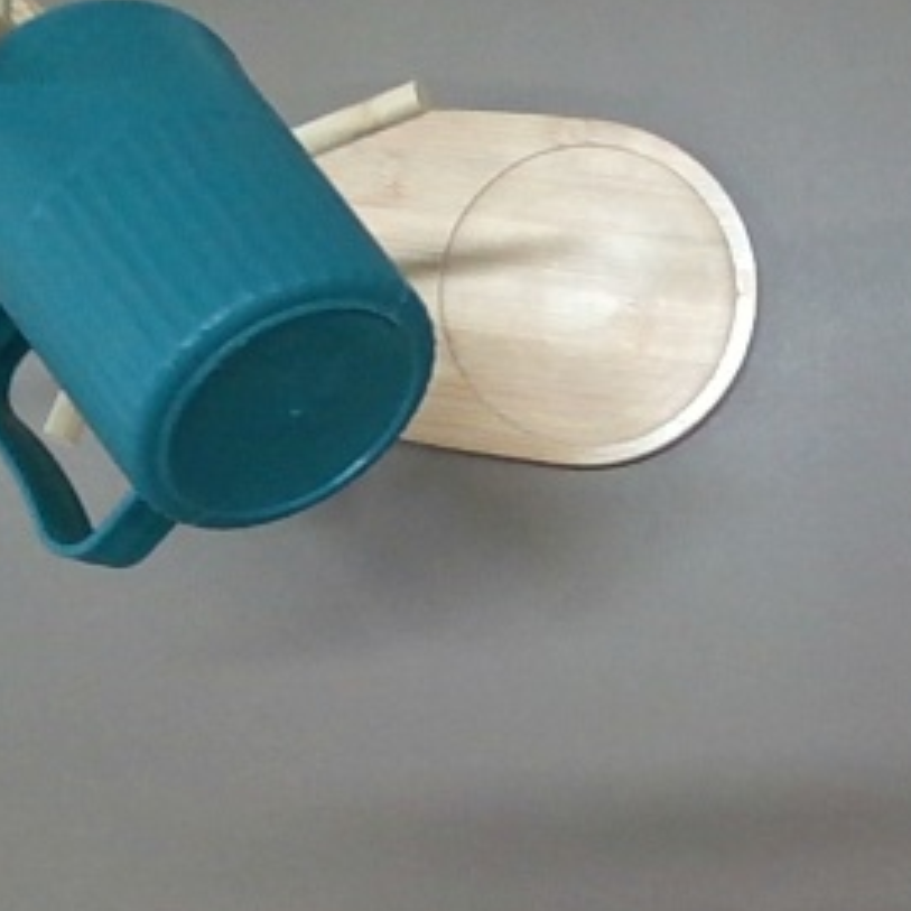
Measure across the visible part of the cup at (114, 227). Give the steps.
Physical size ≈ 12.0 cm
Edge pixels: (0, 38), (287, 512)
Apparent size = √((287 − 0)² + (512 − 38)²) = 554 px
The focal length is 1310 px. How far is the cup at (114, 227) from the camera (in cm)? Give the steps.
Distance from the camera = focal length × physical size / apparent size = 1310 × 12.0 / 554 = 28.4 cm
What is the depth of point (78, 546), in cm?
32.7
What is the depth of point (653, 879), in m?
0.548
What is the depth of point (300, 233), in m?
0.274
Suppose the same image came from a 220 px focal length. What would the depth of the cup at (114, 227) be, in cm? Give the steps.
Distance from the camera = focal length × physical size / apparent size = 220 × 12.0 / 554 = 4.8 cm
